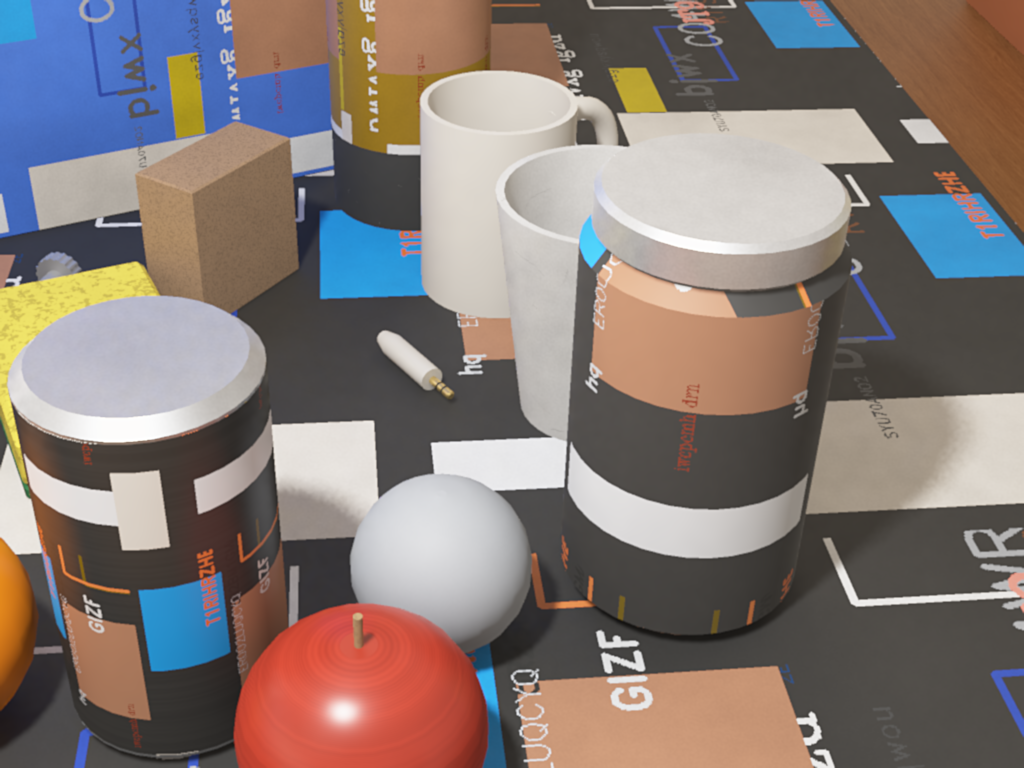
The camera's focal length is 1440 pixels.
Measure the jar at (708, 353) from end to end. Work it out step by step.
Physical span ≈ 15.7 cm
Edges: (691, 634), (722, 134)
Span in pixels = √((722 - 691)² + (634 - 134)²) = 501 px
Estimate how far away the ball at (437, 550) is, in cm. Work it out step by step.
Physical span ≈ 5.4 cm
Edges: (365, 517), (526, 592)
Span in pixels = √((526 - 365)² + (592 - 517)²) = 178 px
Depth = focal length · physical span / span in pixels = 1440 · 5.4 / 178 = 43.7 cm
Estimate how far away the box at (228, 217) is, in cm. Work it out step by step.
Physical span ≈ 6.9 cm
Edges: (141, 223), (294, 213)
Span in pixels = √((294 - 141)² + (223 - 213)²) = 153 px
Depth = focal length · physical span / span in pixels = 1440 · 6.9 / 153 = 64.9 cm
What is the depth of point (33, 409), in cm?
35.7
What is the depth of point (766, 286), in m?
0.391
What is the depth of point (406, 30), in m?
0.630
